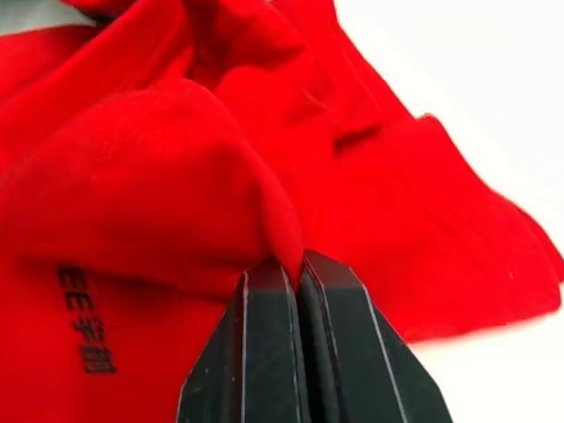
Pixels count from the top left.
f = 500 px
Measured from the camera, the farther of pixel column 110, row 208 and pixel column 454, row 365 is pixel column 454, row 365.
Measured from the camera, the farther of pixel column 351, row 360 and pixel column 74, row 368 is pixel column 74, row 368.
Measured from the camera, the farther of pixel column 403, row 374 and pixel column 463, row 215 is pixel column 463, row 215.
